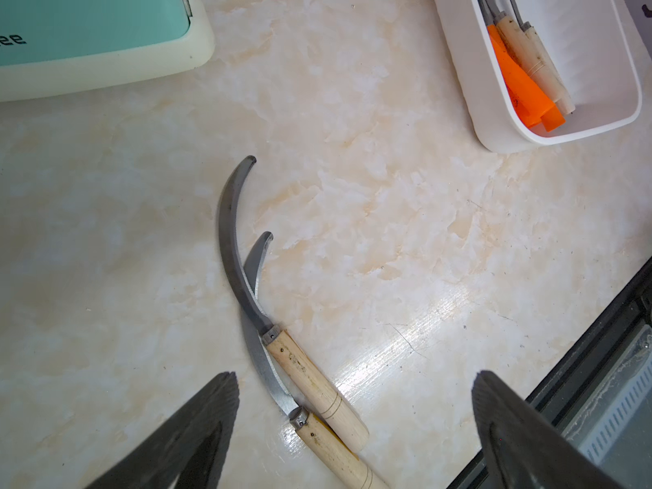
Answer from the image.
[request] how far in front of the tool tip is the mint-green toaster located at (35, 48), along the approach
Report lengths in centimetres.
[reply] 16.4 cm forward.
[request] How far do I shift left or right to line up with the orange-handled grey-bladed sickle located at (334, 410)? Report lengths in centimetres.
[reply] Probably 1.6 cm left.
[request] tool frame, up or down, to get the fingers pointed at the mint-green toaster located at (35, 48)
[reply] It's up in the gripper's frame.
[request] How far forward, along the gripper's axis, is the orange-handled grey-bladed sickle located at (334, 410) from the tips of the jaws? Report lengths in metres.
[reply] Approx. 0.092 m.
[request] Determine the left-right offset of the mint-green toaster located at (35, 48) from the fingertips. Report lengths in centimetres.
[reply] About 22.3 cm left.
